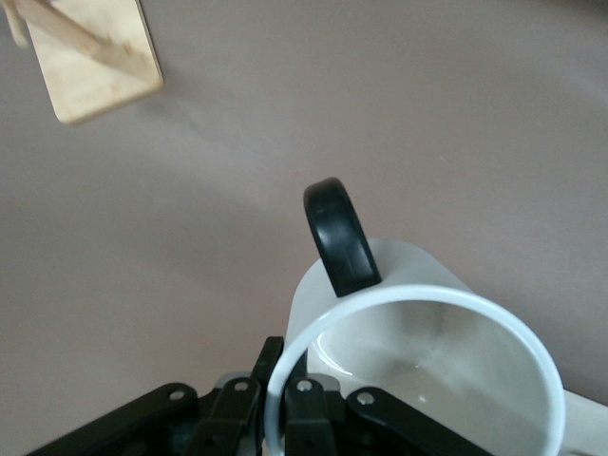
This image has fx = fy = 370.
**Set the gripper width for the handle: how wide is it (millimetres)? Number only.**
15

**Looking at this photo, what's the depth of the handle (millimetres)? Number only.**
116

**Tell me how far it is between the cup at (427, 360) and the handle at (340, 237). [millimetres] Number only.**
110

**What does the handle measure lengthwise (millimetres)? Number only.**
38

